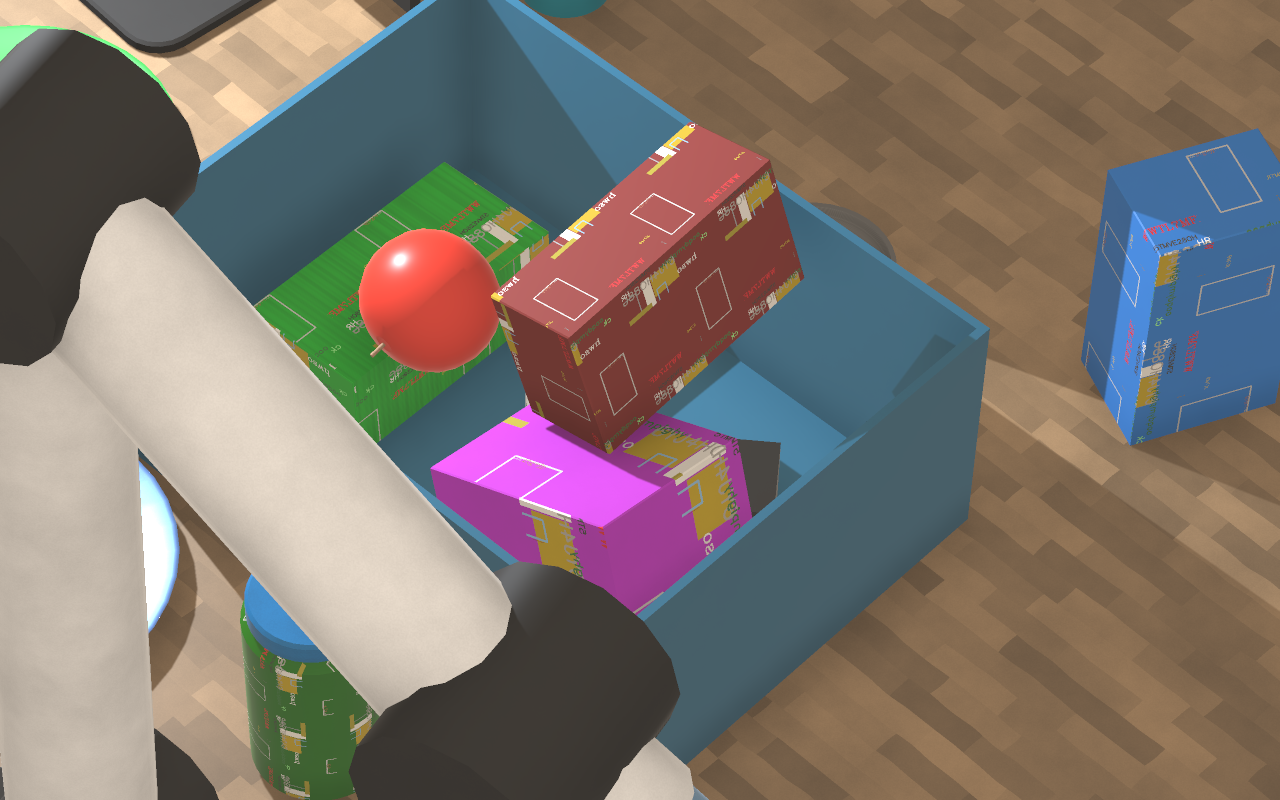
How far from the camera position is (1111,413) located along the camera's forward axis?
2715 millimetres

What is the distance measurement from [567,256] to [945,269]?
36.0cm

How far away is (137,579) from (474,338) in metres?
0.545

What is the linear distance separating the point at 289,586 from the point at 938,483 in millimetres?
799

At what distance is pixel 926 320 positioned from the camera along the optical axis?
8.406 ft

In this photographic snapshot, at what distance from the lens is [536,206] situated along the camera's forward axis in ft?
9.178

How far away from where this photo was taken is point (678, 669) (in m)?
2.469

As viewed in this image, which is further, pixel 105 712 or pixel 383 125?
pixel 383 125

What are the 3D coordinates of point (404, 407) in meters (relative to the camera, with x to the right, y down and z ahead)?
(-0.137, 0.004, 2.683)

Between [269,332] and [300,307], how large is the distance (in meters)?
0.789

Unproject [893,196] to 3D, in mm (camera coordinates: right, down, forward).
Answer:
(155, -124, 2821)

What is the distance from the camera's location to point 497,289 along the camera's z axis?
2608 millimetres

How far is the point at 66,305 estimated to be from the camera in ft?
6.069

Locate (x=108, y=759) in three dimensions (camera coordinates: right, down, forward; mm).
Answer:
(-249, 168, 2159)

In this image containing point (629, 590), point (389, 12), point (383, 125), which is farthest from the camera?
point (389, 12)

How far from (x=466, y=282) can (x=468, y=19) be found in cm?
20.9

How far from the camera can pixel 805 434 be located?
2697 millimetres

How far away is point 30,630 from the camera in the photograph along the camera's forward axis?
6.800ft

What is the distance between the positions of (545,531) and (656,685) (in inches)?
24.25

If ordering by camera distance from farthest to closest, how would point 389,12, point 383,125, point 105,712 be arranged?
point 389,12 → point 383,125 → point 105,712

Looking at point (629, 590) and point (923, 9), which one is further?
point (923, 9)

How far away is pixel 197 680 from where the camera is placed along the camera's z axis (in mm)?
2580
